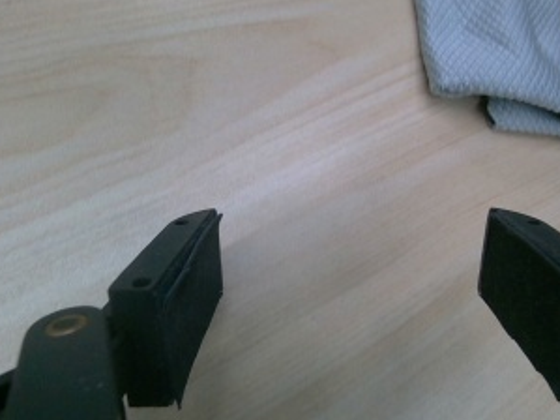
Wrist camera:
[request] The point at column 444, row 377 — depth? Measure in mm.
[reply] I'd estimate 126 mm.
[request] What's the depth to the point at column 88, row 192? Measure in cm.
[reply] The camera is 12.3 cm from the point at column 88, row 192.
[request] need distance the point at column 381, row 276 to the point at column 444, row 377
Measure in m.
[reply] Best guess: 0.038 m.
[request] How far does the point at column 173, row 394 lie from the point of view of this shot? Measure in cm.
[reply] The camera is 7.1 cm from the point at column 173, row 394.
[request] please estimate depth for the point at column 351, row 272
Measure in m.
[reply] Looks like 0.130 m.
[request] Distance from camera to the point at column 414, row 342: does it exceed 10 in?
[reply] no
